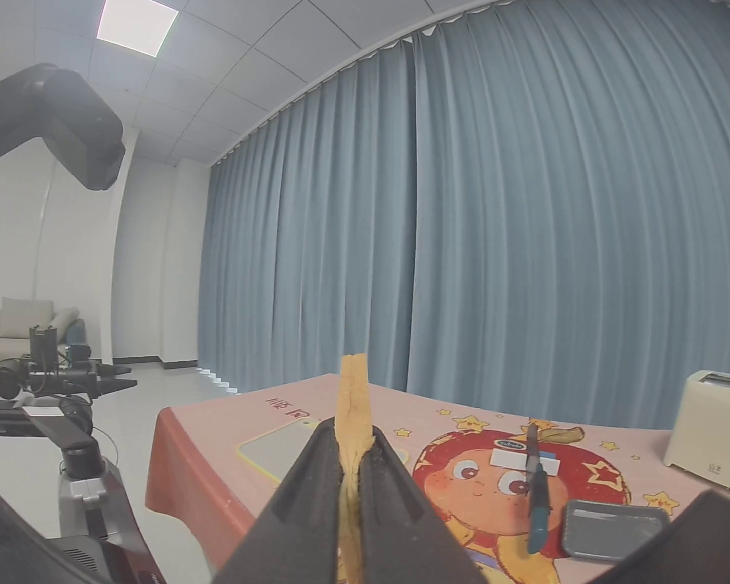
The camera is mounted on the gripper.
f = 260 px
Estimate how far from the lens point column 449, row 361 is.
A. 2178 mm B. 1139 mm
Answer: B. 1139 mm
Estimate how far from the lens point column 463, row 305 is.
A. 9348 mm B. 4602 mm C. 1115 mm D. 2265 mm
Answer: C. 1115 mm
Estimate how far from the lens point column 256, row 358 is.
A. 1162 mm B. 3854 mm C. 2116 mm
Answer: C. 2116 mm
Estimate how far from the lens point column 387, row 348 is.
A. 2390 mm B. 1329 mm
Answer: B. 1329 mm
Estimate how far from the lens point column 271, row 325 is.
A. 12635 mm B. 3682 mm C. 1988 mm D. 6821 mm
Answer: C. 1988 mm
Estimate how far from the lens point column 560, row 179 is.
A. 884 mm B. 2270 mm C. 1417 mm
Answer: A. 884 mm
